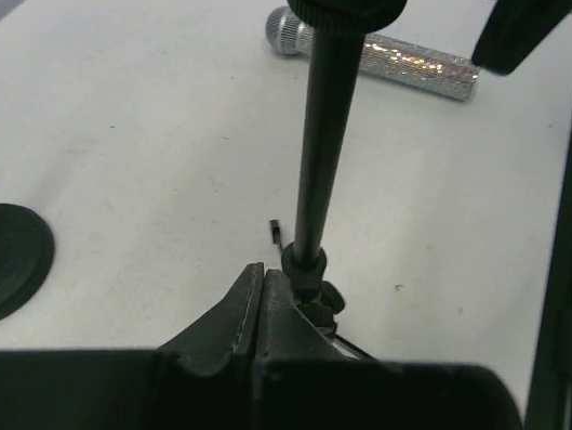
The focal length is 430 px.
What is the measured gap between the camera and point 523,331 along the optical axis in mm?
319

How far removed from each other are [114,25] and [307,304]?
521 mm

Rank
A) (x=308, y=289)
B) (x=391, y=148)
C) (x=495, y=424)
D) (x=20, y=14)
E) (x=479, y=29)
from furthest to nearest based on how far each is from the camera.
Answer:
1. (x=20, y=14)
2. (x=479, y=29)
3. (x=391, y=148)
4. (x=308, y=289)
5. (x=495, y=424)

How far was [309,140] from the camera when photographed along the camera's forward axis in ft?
0.338

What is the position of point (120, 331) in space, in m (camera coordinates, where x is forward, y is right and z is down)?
(0.332, -0.132, 0.093)

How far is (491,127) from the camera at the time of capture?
42.8 centimetres

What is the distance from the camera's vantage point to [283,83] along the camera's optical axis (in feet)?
1.558

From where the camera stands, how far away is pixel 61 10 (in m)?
0.572

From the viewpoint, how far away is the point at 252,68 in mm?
490

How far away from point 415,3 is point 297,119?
0.246 m

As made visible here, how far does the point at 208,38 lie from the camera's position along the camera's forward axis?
52.5cm

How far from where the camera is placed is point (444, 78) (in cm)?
43.1

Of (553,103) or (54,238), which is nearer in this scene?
(54,238)

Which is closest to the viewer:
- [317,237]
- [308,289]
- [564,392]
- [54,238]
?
[317,237]

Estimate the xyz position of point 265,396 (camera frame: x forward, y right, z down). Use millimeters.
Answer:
(31, -2, 14)

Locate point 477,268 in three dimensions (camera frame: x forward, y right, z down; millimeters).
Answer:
(348, 157, 43)

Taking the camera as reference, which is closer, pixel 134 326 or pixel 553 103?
pixel 134 326

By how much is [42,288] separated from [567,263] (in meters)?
0.442

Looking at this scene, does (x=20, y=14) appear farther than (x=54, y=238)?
Yes

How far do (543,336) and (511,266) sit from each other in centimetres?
5.7

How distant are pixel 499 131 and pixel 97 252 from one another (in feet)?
1.308

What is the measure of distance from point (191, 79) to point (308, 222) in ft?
1.313

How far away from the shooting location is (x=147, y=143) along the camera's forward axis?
1.435 ft
